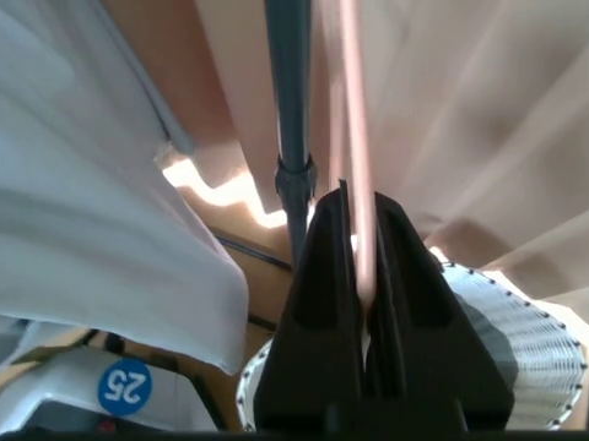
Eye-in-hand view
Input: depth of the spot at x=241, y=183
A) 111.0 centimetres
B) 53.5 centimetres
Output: A)
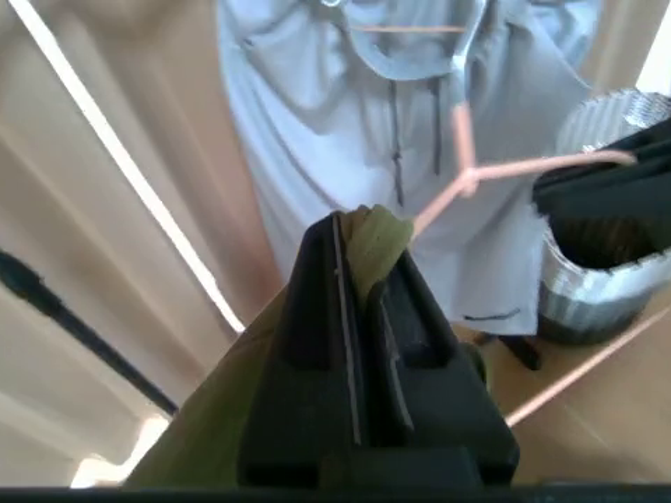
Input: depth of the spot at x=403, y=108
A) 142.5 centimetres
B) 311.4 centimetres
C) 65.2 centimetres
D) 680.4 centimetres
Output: C)
